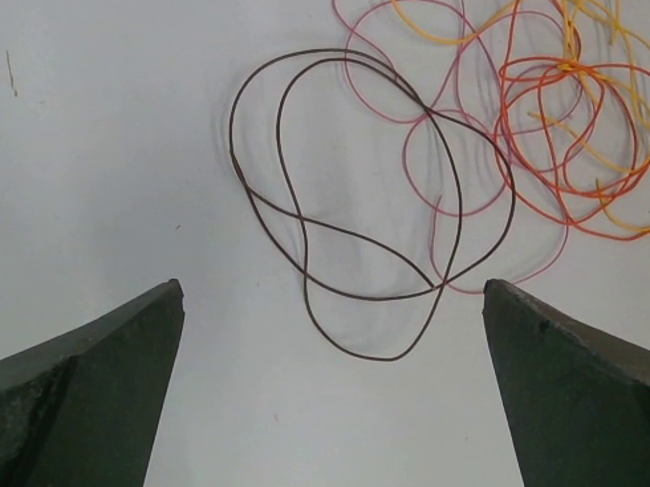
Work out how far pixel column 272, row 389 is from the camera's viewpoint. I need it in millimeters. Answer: Approximately 304 mm.
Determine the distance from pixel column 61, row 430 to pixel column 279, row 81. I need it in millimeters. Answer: Approximately 252 mm.
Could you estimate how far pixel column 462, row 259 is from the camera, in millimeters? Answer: Approximately 320 mm.
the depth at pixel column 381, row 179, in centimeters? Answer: Approximately 31.3 cm.
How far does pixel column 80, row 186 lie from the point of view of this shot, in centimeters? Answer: Approximately 28.8 cm.
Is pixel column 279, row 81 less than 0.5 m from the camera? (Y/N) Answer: Y.
